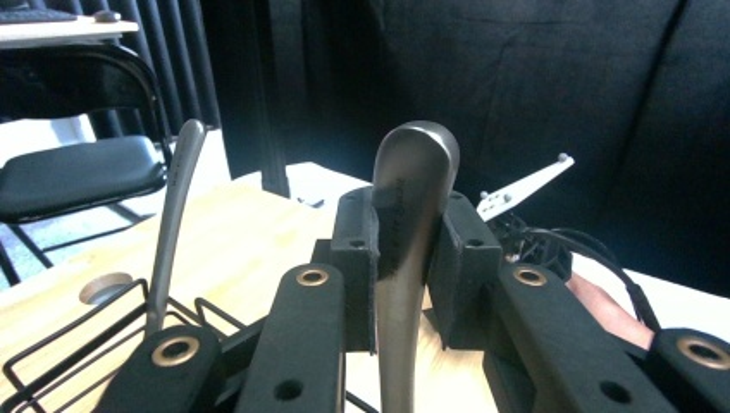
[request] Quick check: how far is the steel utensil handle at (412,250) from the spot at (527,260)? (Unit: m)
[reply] Around 0.240 m, point to point.
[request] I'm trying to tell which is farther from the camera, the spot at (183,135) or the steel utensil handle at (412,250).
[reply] It would be the spot at (183,135).
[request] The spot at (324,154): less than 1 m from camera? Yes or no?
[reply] no
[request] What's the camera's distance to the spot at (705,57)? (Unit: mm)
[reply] Estimated at 801 mm.
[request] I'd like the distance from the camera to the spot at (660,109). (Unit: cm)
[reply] I'd estimate 87.6 cm.
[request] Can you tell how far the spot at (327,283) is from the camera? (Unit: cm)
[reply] Maybe 7.1 cm.
